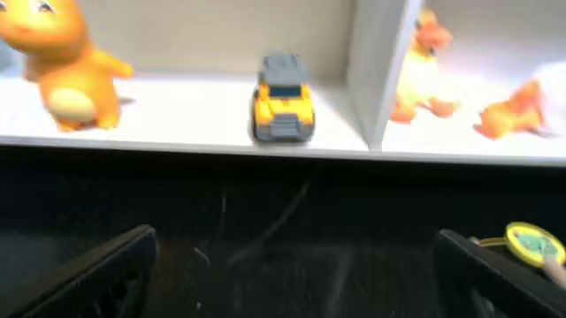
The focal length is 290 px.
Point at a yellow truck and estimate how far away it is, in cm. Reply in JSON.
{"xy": [284, 109], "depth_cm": 27.0}
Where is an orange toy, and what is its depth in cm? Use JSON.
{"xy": [509, 116], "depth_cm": 31.3}
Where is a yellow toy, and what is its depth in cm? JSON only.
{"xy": [417, 87], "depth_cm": 34.2}
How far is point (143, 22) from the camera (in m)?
0.406
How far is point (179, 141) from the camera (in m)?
0.295
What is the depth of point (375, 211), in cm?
35.5
